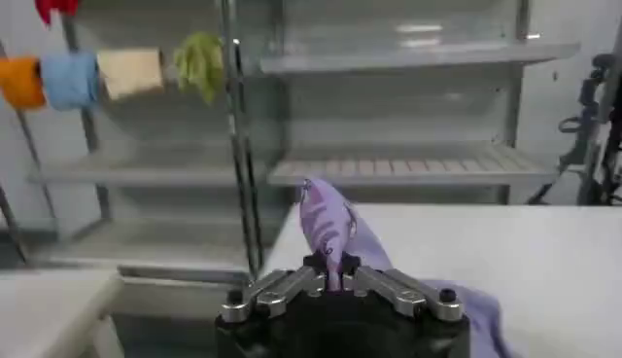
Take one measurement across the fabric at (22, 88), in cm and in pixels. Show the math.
Actual size ~ 17.4 cm
Edges: (21, 57), (23, 109)
Apparent size = sqrt((23 - 21)**2 + (109 - 57)**2) = 52 px
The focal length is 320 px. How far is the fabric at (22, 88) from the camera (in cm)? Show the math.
Distance from the camera = focal length * actual size / apparent size = 320 * 17.4 / 52 = 107.1 cm
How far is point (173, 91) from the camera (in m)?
1.436
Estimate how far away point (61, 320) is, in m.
0.390
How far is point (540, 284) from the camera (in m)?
0.415
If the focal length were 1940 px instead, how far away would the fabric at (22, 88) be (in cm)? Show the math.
Distance from the camera = focal length * actual size / apparent size = 1940 * 17.4 / 52 = 649.2 cm
